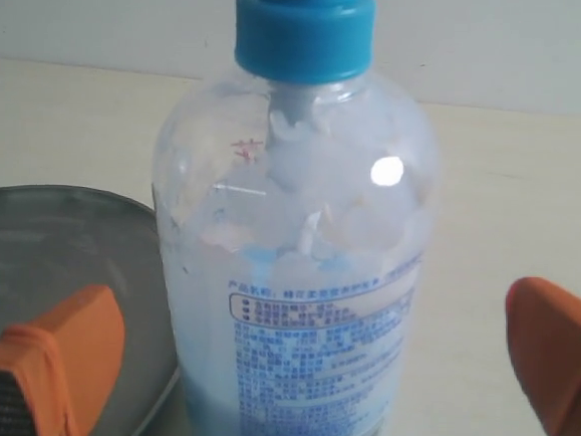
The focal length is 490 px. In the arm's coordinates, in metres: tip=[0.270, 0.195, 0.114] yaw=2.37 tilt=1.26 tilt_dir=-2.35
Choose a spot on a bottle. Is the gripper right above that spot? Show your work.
Bottle: at (295, 177)
Going straight down, the gripper lands at: (310, 367)
Offset right in the picture ~ -0.006 m
Offset up in the picture ~ 0.022 m
Picture right, in the arm's axes = (cos(yaw), sin(yaw)) = (cos(2.37), sin(2.37)) = (-0.717, 0.697)
Picture up, in the arm's axes = (-sin(yaw), cos(yaw)) = (-0.697, -0.717)
Move = offset right * picture right + offset up * picture up = -0.006 * (-0.717, 0.697) + 0.022 * (-0.697, -0.717) = (-0.011, -0.020) m
Target = tip + move = (0.270, 0.195) + (-0.011, -0.020) = (0.259, 0.175) m
Distance to move = sqrt((-0.011)**2 + (-0.020)**2) = 0.023 m
Lined up (within 0.02 m)? 0.023 >= 0.02, so no
